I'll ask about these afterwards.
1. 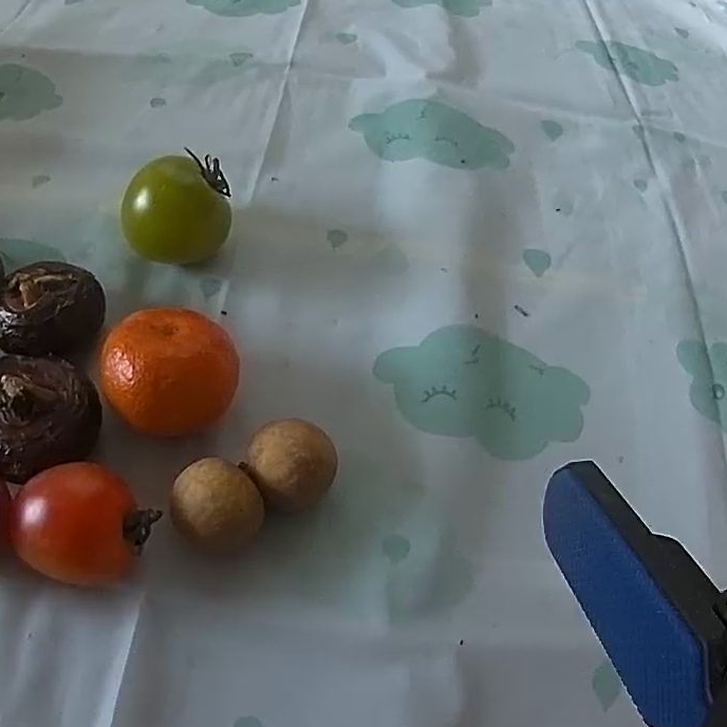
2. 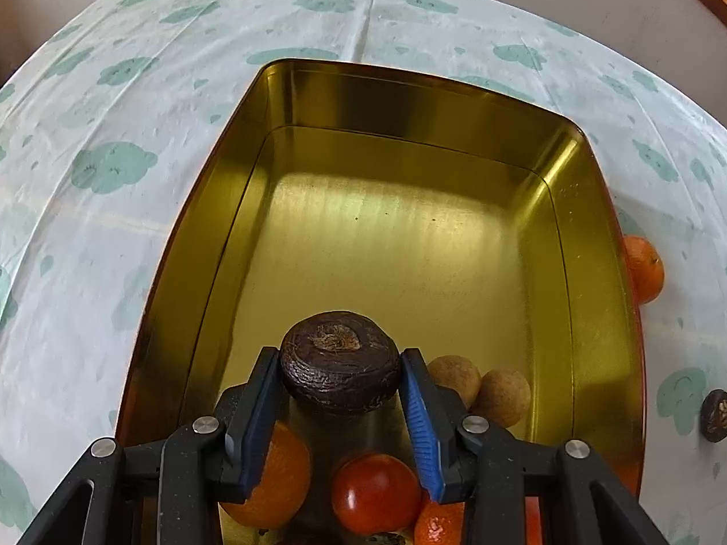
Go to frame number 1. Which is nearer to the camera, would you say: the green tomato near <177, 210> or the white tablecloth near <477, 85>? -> The green tomato sits closer.
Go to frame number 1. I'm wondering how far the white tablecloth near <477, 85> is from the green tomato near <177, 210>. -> They're about 0.177 m apart.
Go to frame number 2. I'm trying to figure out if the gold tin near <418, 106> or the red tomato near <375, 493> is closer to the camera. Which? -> Looks like the red tomato.
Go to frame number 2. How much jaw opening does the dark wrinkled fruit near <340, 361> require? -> Around 0.039 m, I'd say.
